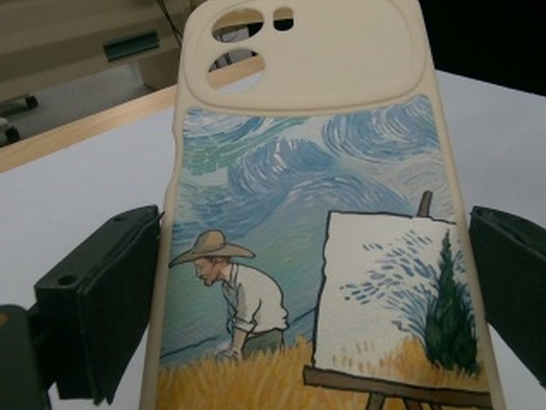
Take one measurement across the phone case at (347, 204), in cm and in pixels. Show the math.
Real size: about 7.0 cm
Edges: (165, 204), (461, 204)
Size in pixels = 461 - 165 = 296 px
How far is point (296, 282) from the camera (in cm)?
8.1
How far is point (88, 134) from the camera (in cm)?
41.4
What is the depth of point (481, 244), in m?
0.083
